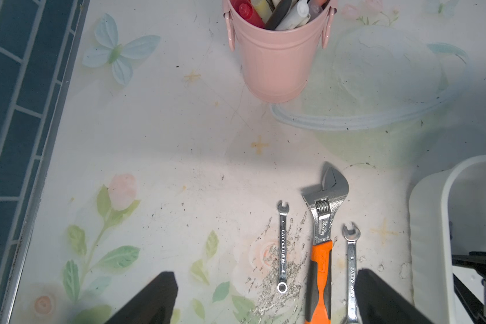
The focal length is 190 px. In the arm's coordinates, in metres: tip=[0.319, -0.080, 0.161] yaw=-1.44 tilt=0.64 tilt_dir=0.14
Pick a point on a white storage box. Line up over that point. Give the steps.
White storage box: at (429, 217)
Going straight down, the gripper lands at: (266, 226)
Offset right in the image ≈ 0.166 m
Offset up in the image ≈ 0.014 m
Image right, in the arm's axes = (cos(yaw), sin(yaw)) = (cos(-1.44), sin(-1.44)) = (0.130, -0.991)
Image up, in the arm's axes = (-sin(yaw), cos(yaw)) = (0.991, 0.130)
Move = offset right · image right + offset up · image up = 0.166 · (0.130, -0.991) + 0.014 · (0.991, 0.130) = (0.035, -0.163) m
Goal = tip + move = (0.319, -0.080) + (0.035, -0.163) = (0.354, -0.243) m
Length of the move = √(0.035² + (-0.163)²) = 0.167 m
Lined up already (within 0.02 m)? 0.167 ≥ 0.02, so no
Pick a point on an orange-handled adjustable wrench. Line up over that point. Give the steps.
Orange-handled adjustable wrench: at (321, 247)
Going straight down, the gripper lands at: (266, 226)
Offset right in the image ≈ 0.065 m
Offset up in the image ≈ -0.021 m
Image right, in the arm's axes = (cos(yaw), sin(yaw)) = (cos(-1.44), sin(-1.44)) = (0.130, -0.991)
Image up, in the arm's axes = (-sin(yaw), cos(yaw)) = (0.991, 0.130)
Move = offset right · image right + offset up · image up = 0.065 · (0.130, -0.991) + (-0.021) · (0.991, 0.130) = (-0.012, -0.067) m
Goal = tip + move = (0.319, -0.080) + (-0.012, -0.067) = (0.307, -0.147) m
Length of the move = √((-0.012)² + (-0.067)²) = 0.068 m
Lined up already (within 0.02 m)? 0.068 ≥ 0.02, so no
